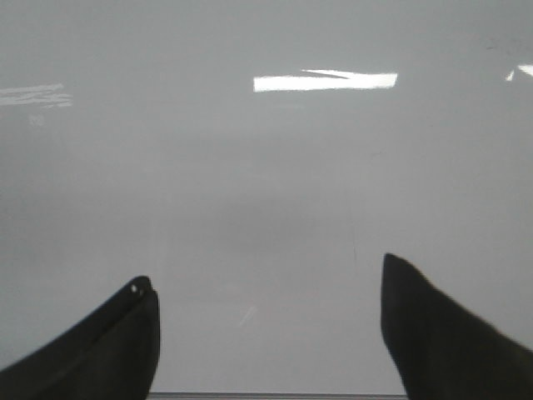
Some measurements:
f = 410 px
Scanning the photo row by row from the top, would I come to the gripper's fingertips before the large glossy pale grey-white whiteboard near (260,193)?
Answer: No.
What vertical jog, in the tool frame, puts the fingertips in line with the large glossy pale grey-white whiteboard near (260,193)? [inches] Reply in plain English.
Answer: The TCP, moving up or down in gripper coordinates to center on the large glossy pale grey-white whiteboard near (260,193), needs to go 2.7 inches down.
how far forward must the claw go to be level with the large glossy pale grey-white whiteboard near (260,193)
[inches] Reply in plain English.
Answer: The axial distance from the jaws to the large glossy pale grey-white whiteboard is 10.4 inches.
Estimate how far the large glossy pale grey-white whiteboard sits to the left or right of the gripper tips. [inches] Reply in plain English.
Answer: Centering the tool tip on the large glossy pale grey-white whiteboard calls for a sideways translation of 0.3 inches left.
